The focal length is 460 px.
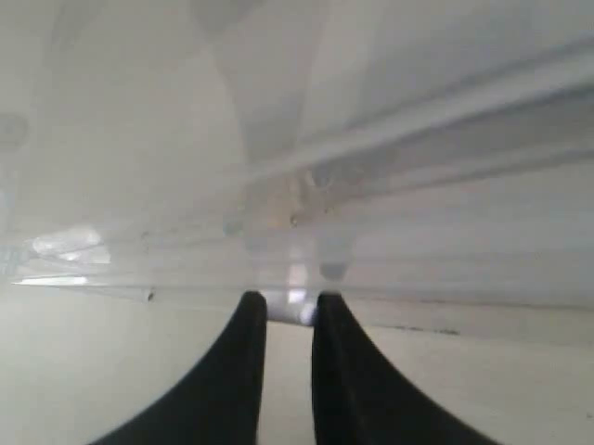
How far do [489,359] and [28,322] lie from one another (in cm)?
51.5

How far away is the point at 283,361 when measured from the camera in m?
0.175

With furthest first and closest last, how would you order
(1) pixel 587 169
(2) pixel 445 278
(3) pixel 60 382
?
(3) pixel 60 382 > (2) pixel 445 278 > (1) pixel 587 169

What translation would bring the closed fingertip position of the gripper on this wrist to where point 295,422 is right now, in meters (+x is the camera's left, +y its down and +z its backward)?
(-0.001, 0.045, -0.042)

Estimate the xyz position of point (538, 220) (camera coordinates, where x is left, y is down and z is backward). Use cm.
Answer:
(-5.9, 0.4, -11.2)

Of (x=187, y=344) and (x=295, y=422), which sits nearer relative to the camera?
(x=295, y=422)

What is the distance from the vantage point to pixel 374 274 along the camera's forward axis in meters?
0.147

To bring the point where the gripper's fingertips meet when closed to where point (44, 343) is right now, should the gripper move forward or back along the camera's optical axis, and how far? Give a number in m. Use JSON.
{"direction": "forward", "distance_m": 0.312}

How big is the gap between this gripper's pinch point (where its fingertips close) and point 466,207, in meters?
0.057

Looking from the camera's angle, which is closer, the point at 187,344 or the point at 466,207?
the point at 466,207

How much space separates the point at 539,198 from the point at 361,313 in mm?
67

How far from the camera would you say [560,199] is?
0.109m

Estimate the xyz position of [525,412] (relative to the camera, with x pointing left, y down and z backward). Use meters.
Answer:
(-0.054, 0.049, -0.108)

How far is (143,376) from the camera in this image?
0.853 ft

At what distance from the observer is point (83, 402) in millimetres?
318

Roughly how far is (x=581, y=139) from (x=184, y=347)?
19.8 centimetres

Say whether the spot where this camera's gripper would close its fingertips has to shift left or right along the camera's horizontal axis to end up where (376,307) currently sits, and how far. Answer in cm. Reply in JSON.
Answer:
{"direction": "right", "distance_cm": 2.7}

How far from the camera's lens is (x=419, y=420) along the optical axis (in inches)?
2.62

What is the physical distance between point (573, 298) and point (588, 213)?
0.020 meters

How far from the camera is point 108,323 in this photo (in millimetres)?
325

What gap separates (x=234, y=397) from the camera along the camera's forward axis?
0.071 meters

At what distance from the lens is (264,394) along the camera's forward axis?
0.584ft

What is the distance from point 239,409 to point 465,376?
76 mm

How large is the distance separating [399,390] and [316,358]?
35 millimetres

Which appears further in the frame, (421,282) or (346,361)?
(421,282)

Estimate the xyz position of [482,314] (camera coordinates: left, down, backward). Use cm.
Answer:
(-4.9, 3.0, -12.2)

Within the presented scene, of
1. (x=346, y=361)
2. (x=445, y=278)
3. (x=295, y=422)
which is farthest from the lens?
(x=295, y=422)
